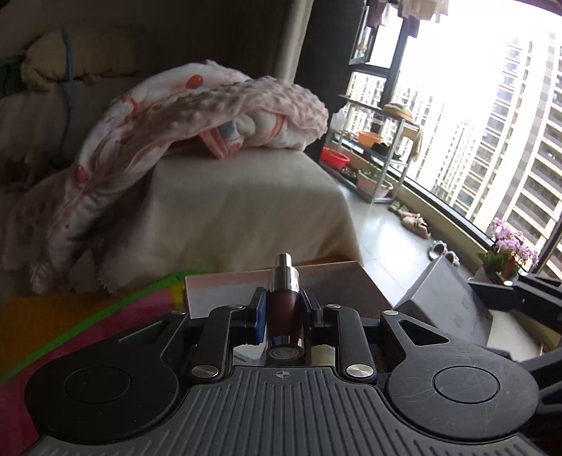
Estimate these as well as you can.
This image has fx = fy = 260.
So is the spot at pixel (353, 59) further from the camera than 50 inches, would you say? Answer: yes
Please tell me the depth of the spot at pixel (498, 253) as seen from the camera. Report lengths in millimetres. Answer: 1194 millimetres
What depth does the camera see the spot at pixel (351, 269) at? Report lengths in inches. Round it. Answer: 11 inches
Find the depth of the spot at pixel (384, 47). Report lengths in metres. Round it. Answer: 2.03 metres
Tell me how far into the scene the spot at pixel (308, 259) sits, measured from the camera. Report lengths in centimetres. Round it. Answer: 40 centimetres
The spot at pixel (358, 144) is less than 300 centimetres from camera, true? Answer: yes
